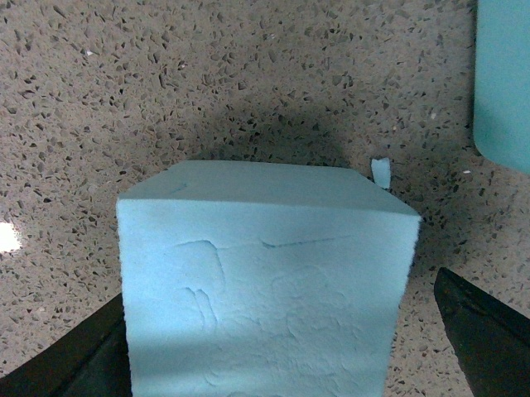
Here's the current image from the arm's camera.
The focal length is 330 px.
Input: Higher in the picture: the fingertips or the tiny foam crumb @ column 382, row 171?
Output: The tiny foam crumb @ column 382, row 171
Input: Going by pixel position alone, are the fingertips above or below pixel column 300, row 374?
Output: Above
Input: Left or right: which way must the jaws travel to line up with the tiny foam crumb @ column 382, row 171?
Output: Right
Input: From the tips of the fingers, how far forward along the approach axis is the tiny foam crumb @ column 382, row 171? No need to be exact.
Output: Approx. 3 centimetres
